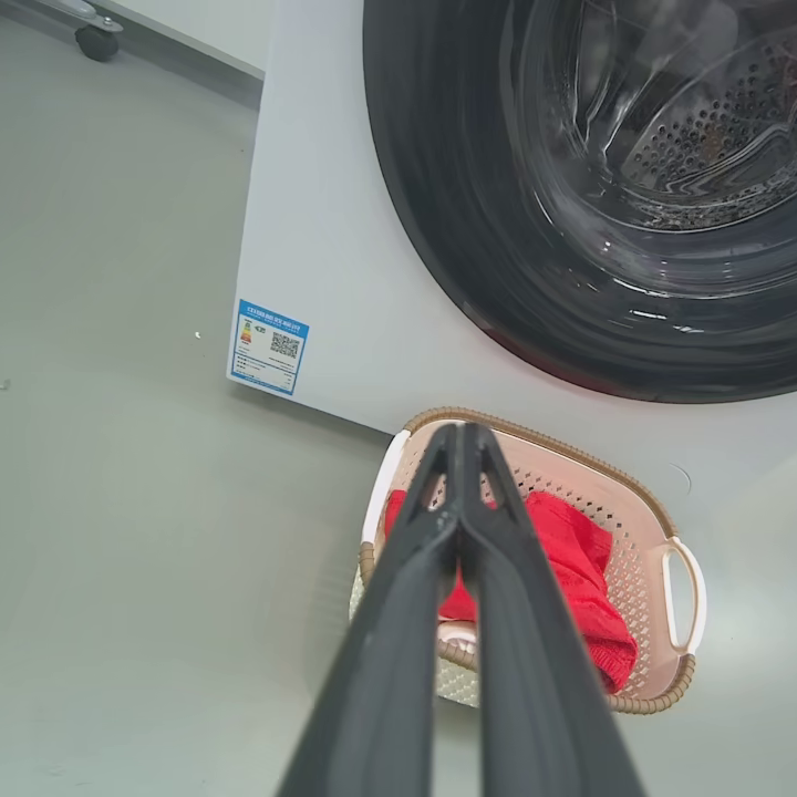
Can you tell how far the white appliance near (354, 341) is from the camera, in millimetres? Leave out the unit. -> 532
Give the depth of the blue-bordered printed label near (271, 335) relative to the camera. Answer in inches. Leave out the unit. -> 21.2
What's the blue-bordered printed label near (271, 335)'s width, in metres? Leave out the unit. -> 0.069
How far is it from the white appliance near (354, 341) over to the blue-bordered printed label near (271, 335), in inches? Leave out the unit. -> 3.4
